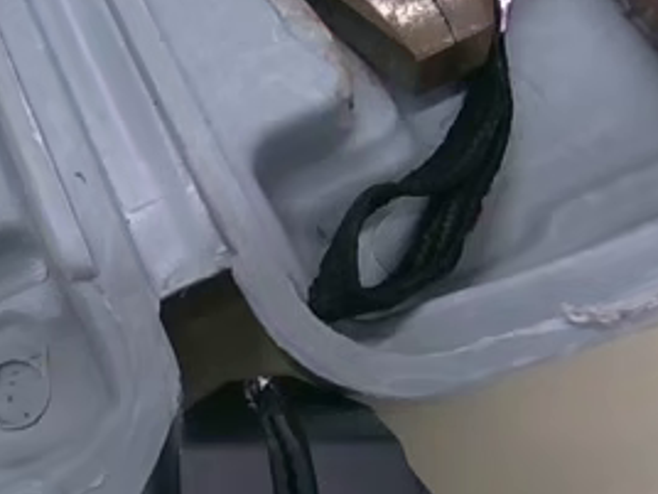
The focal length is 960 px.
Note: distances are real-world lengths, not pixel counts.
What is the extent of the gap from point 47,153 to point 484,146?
46 mm

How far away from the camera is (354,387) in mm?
88

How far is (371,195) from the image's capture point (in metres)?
0.103

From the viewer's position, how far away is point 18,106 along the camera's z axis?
0.097 m

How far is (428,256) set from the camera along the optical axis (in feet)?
0.336

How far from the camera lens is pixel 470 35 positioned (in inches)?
4.26

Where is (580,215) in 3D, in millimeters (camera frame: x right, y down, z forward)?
(27, -3, 111)

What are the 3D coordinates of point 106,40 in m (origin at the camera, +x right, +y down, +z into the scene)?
(-0.023, -0.021, 0.100)

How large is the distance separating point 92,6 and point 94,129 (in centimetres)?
1.5

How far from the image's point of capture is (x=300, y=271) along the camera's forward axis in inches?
3.79

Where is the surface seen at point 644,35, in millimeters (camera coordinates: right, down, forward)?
(36, -24, 120)

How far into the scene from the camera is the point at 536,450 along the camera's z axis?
0.101m

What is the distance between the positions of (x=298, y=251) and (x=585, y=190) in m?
0.034

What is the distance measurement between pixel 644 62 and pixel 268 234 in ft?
0.173

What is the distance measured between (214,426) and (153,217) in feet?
0.069

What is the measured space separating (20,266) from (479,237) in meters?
0.050

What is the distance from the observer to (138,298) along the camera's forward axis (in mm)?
88

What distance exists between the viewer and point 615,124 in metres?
0.116
